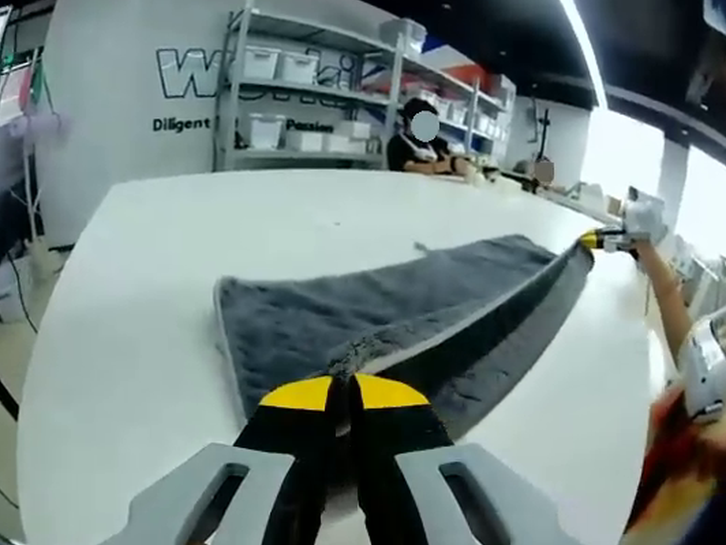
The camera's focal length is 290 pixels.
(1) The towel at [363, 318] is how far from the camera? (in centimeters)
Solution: roughly 28.1 cm
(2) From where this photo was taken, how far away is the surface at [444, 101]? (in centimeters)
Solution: roughly 299.3 cm
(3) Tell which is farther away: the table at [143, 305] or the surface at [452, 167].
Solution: the surface at [452, 167]
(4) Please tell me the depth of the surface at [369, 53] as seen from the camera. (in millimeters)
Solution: roughly 2455 mm
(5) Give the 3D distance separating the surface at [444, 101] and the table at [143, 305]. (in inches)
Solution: roughly 144.7 in
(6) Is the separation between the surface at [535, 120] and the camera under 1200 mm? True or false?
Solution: false
